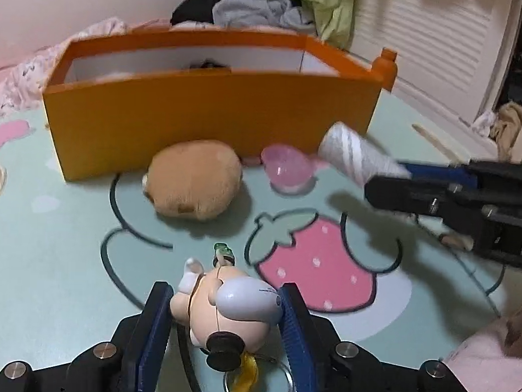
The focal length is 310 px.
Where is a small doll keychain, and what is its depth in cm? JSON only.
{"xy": [229, 308], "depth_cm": 9.1}
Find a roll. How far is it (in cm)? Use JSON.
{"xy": [354, 153], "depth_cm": 15.1}
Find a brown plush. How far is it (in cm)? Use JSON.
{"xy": [194, 186], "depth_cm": 15.3}
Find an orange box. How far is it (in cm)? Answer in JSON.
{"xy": [215, 117], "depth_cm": 18.9}
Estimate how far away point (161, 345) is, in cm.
9.1
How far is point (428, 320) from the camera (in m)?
0.133
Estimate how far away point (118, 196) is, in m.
0.185
